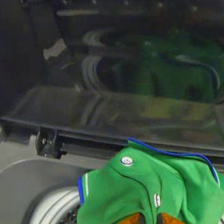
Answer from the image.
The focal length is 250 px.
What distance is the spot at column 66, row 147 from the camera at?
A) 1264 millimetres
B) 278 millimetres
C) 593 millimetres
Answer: B) 278 millimetres
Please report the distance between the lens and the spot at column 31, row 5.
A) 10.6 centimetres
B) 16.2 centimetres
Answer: B) 16.2 centimetres
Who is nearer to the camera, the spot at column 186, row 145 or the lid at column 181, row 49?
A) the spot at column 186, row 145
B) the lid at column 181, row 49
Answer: B) the lid at column 181, row 49
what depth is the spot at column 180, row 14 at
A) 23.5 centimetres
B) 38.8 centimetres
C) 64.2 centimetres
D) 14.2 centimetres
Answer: D) 14.2 centimetres
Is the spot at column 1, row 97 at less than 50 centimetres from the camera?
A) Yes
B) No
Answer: A) Yes
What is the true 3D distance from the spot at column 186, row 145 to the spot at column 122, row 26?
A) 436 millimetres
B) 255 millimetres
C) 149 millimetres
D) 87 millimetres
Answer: C) 149 millimetres
